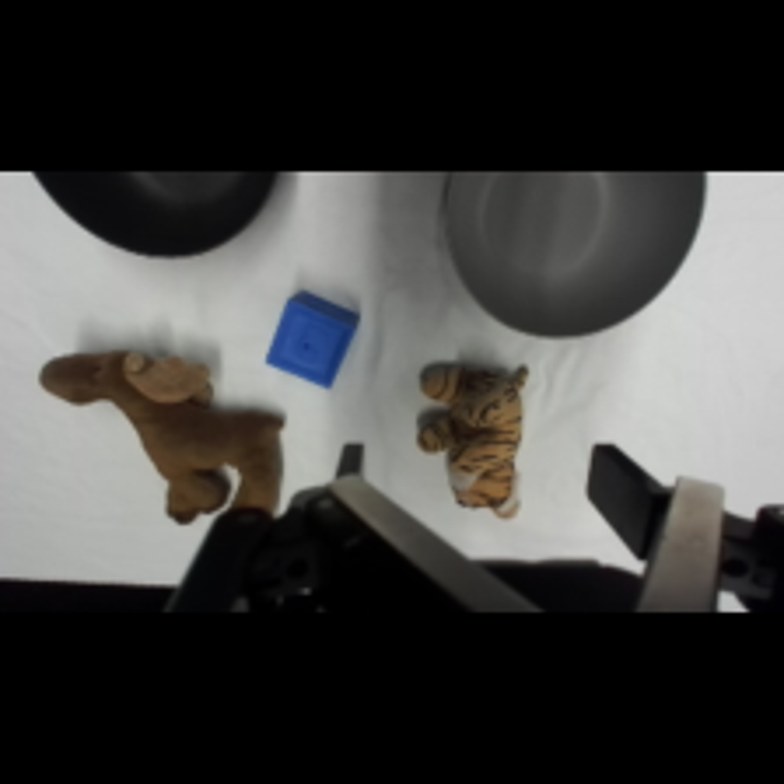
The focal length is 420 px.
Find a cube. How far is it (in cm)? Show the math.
Pixel: (313, 337)
Edges: (282, 326), (343, 352)
Size in pixels = sqrt((343 - 282)^2 + (352 - 326)^2) = 66 px
Physical size: about 5.1 cm
Distance = focal length * physical size / size in pixels = 420 * 5.1 / 66 = 32.5 cm
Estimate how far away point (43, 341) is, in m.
0.38
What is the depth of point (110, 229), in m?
0.30
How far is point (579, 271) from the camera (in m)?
0.36
